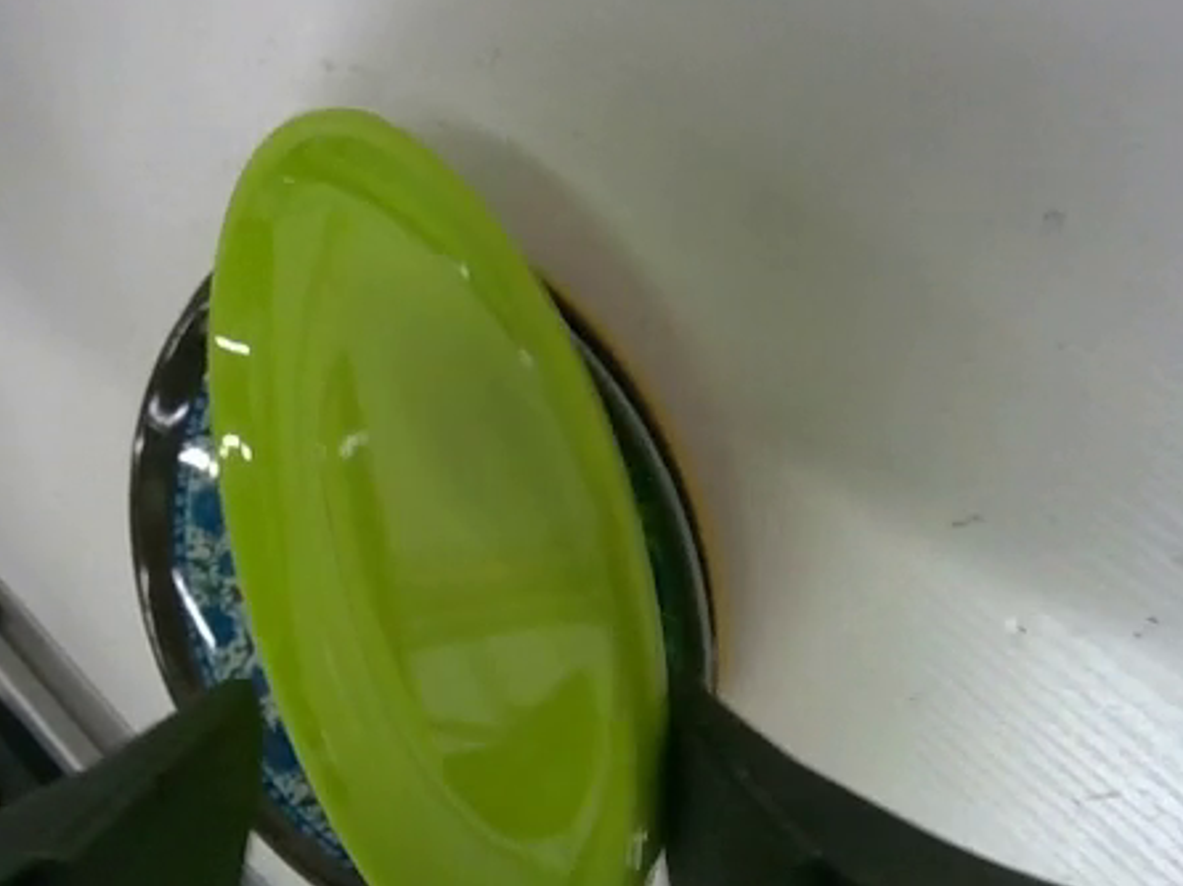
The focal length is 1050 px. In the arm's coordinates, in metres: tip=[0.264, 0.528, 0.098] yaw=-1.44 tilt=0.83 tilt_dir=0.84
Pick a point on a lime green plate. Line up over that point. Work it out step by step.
Lime green plate: pixel (428, 500)
Spot straight below the gripper: (546, 644)
Offset right in the image ≈ -0.028 m
Offset up in the image ≈ 0.019 m
Image right, in the arm's axes = (cos(yaw), sin(yaw)) = (cos(-1.44), sin(-1.44)) = (0.130, -0.991)
Image up, in the arm's axes = (-sin(yaw), cos(yaw)) = (0.991, 0.130)
Move = offset right × image right + offset up × image up = -0.028 × (0.130, -0.991) + 0.019 × (0.991, 0.130) = (0.015, 0.030) m
New position = tip + move = (0.264, 0.528) + (0.015, 0.030) = (0.279, 0.558) m
Length of the move = √(0.015² + 0.030²) = 0.034 m
Lined up to begin with (within 0.02 m)? 0.034 ≥ 0.02, so no
